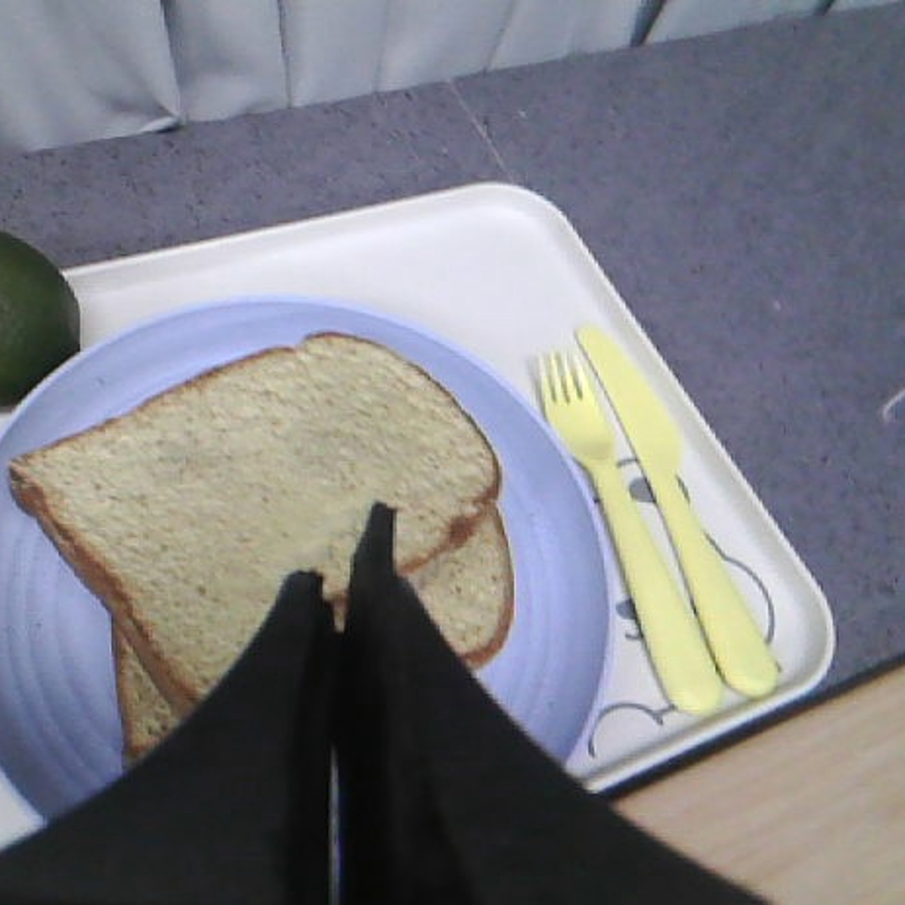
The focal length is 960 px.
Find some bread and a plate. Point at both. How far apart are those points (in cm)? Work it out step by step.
Bread: at (241, 479), depth ≈ 30.4 cm
Plate: at (28, 636), depth ≈ 31.2 cm
Gap across the image ≈ 8.7 cm
Depth gap = 31.2 - 30.4 = 0.8 cm
Straight-line distance = √(gap across the image² + depth gap²) = √(8.7² + 0.8²) = 8.7 cm
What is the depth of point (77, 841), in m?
0.062
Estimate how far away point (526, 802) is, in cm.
7.1
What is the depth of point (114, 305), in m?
0.397
